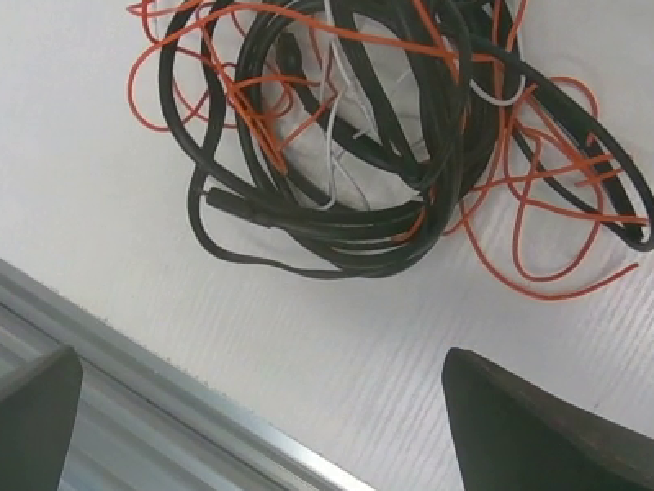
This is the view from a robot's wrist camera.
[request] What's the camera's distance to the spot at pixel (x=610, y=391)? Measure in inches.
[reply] The spot at pixel (x=610, y=391) has a depth from the camera of 10.7 in.
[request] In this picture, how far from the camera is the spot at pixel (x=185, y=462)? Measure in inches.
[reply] The spot at pixel (x=185, y=462) sits 13.3 in from the camera.
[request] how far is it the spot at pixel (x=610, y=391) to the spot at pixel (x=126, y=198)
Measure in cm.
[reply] Going straight from the spot at pixel (x=610, y=391) to the spot at pixel (x=126, y=198) covers 25.2 cm.
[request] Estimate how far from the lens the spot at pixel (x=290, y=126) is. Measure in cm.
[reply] The z-distance from the camera to the spot at pixel (x=290, y=126) is 31.1 cm.
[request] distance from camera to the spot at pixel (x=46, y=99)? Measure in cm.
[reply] The camera sees the spot at pixel (x=46, y=99) at a depth of 35.5 cm.
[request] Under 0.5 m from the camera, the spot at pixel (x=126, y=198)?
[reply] Yes
